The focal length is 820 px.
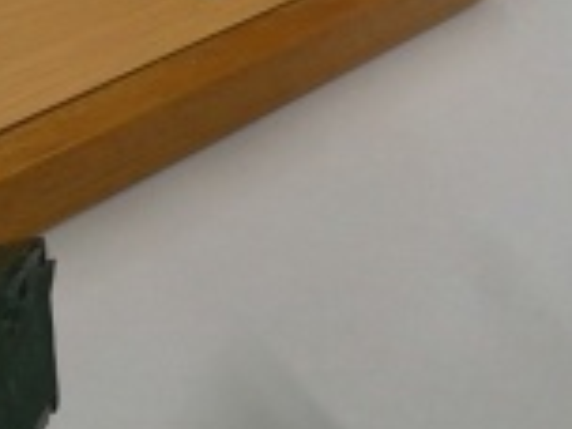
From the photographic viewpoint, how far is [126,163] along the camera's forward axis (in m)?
0.158

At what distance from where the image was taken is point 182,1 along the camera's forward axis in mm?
168

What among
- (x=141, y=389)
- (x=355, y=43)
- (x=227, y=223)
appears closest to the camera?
(x=141, y=389)

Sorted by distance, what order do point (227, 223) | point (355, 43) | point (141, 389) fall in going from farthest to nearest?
point (355, 43) > point (227, 223) > point (141, 389)

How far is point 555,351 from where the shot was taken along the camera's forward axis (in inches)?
6.34

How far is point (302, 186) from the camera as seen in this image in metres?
0.174

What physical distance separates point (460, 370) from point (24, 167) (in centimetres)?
8.8

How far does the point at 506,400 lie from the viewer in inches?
6.03

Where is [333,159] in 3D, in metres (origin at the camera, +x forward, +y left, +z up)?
(0.180, -0.010, 0.012)

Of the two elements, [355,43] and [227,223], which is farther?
[355,43]

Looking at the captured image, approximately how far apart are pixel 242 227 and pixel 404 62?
65 mm

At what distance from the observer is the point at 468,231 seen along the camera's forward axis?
0.175 metres

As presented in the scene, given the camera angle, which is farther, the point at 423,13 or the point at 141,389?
the point at 423,13

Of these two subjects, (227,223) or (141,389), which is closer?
(141,389)

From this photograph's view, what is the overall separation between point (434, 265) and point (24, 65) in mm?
89

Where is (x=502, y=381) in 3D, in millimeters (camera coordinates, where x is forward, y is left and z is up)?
(155, -41, -32)

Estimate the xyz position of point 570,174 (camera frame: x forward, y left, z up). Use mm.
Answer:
(189, -65, 9)

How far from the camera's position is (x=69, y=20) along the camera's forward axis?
15.9cm

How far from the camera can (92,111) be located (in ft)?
0.484

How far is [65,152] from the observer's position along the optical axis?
14.2 centimetres

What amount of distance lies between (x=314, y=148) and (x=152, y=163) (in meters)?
0.037
